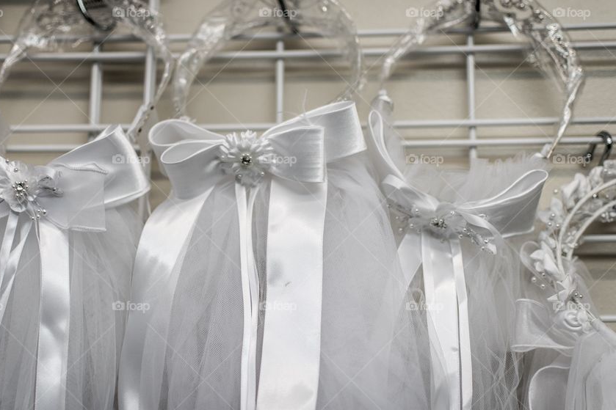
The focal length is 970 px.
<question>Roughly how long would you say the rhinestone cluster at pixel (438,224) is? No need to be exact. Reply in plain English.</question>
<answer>around 8 centimetres</answer>
